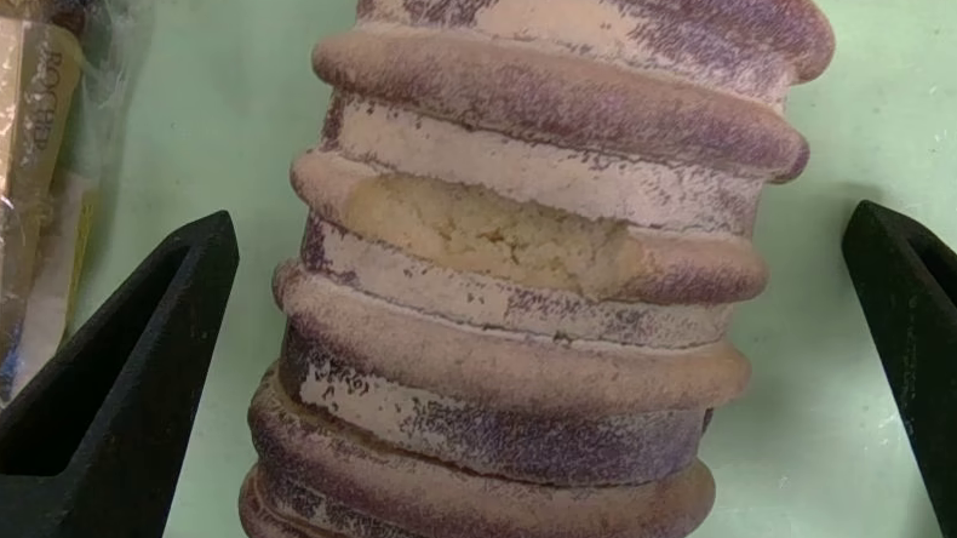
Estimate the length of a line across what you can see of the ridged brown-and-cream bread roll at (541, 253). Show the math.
True size ≈ 6.0 cm
Opposite edges: (307, 211), (758, 292)
Apparent size = sqrt((758 - 307)^2 + (292 - 211)^2) = 458 px
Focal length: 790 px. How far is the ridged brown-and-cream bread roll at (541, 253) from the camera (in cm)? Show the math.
Depth = focal length * true size / apparent size = 790 * 6.0 / 458 = 10.3 cm
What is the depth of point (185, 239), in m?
0.117
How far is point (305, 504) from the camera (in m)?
0.110
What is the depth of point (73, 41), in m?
0.119
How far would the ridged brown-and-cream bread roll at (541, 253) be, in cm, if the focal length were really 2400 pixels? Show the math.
Depth = focal length * true size / apparent size = 2400 * 6.0 / 458 = 31.4 cm
